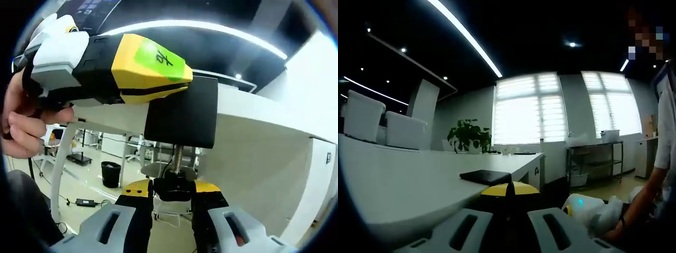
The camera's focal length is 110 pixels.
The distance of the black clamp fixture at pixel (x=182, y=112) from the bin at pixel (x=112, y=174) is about 129 centimeters.
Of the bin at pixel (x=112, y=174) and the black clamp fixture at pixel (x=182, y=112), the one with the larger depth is the bin.
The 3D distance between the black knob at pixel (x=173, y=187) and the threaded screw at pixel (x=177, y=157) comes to 3 centimeters.
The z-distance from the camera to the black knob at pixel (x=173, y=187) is 9 centimeters.
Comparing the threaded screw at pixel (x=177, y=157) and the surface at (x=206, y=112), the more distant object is the threaded screw at pixel (x=177, y=157).
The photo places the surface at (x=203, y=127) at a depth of 7 centimeters.
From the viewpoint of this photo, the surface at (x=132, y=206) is 6 centimeters away.
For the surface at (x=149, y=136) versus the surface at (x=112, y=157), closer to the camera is the surface at (x=149, y=136).
